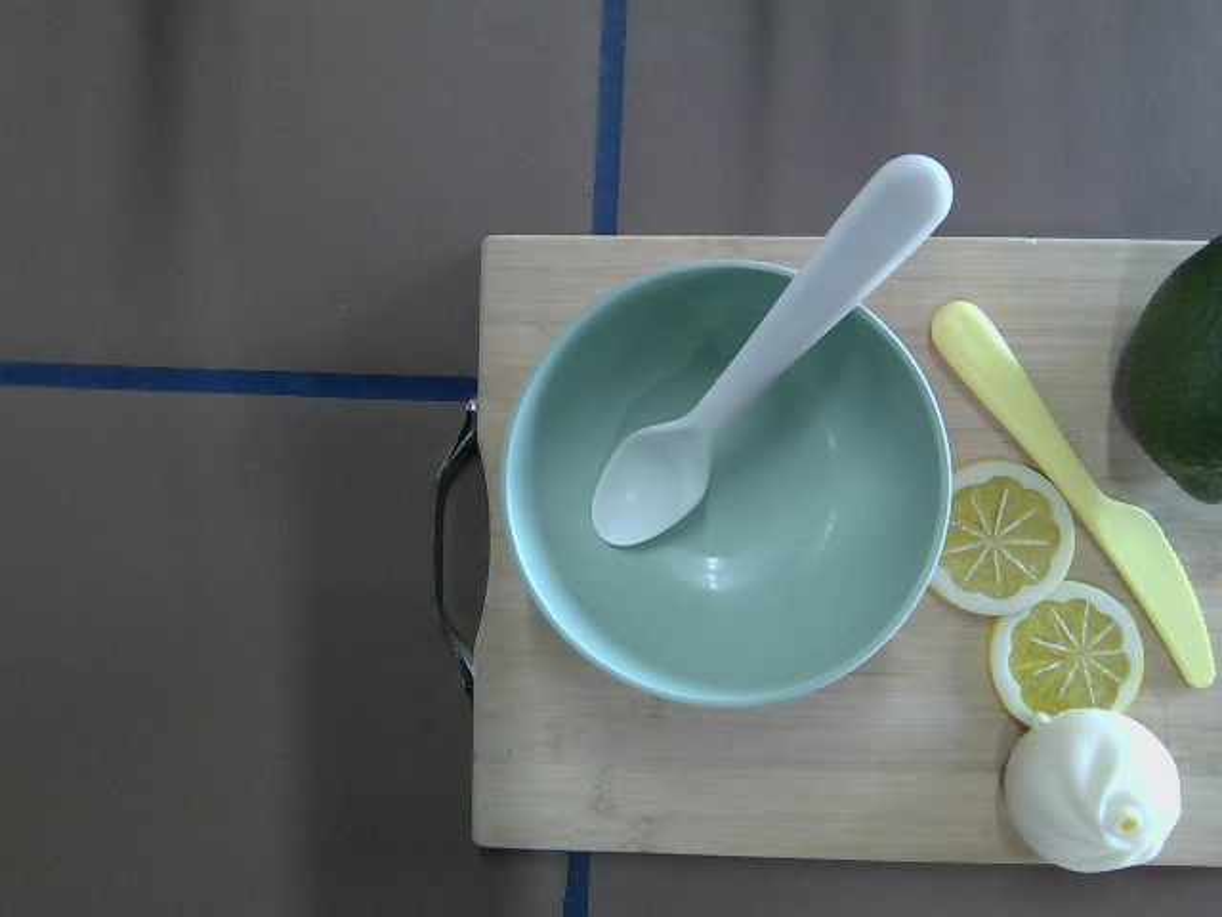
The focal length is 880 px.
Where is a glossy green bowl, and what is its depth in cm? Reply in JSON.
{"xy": [804, 558], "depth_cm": 30.5}
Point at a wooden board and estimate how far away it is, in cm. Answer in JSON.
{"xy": [881, 765], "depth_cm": 34.0}
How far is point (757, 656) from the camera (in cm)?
28.4
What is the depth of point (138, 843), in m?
0.365
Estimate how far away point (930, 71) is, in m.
0.348
